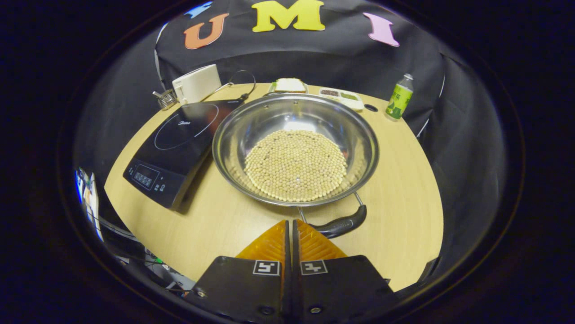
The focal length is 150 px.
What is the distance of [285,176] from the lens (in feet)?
0.792

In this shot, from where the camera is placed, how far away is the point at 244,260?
0.066m

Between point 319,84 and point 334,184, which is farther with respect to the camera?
point 319,84

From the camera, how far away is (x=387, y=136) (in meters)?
0.339

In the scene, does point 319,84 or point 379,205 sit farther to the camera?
point 319,84

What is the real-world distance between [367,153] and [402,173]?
0.466 ft

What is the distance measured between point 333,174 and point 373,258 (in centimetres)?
18.2

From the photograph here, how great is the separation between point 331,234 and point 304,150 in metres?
0.181

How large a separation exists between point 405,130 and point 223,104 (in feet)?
1.928

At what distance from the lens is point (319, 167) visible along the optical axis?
0.824ft

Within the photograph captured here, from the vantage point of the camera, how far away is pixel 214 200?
0.729ft

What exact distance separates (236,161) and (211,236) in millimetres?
152

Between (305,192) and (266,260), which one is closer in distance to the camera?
(266,260)

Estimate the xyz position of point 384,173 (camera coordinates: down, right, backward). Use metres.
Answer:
(0.019, 0.205, -0.260)

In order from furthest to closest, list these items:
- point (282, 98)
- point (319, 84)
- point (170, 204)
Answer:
point (319, 84)
point (282, 98)
point (170, 204)

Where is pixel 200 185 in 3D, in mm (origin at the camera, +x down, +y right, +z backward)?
(43, -171, -238)

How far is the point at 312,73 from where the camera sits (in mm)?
586

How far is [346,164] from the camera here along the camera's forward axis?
0.252 metres

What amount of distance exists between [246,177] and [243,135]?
10.4 cm

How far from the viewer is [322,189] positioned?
22.3cm

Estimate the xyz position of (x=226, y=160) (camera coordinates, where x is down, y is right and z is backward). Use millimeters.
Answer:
(-9, -99, -213)

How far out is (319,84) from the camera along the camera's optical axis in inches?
24.99

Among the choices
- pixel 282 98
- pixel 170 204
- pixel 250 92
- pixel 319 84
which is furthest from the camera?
pixel 319 84
